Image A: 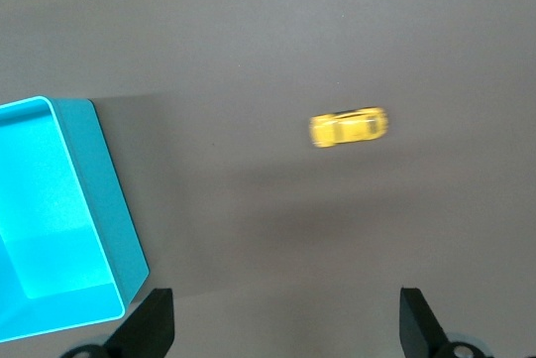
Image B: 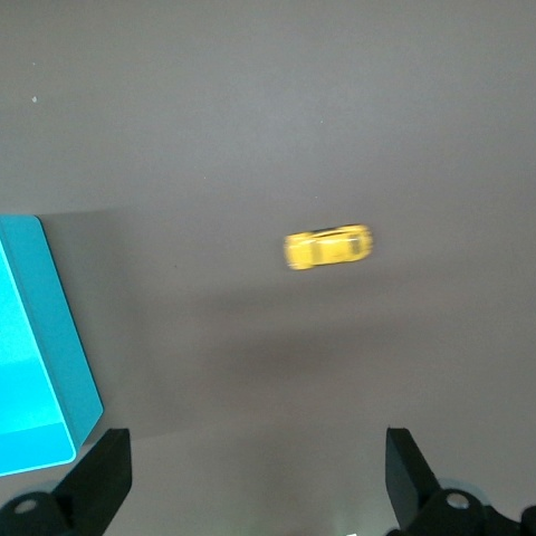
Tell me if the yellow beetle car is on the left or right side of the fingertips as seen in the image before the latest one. right
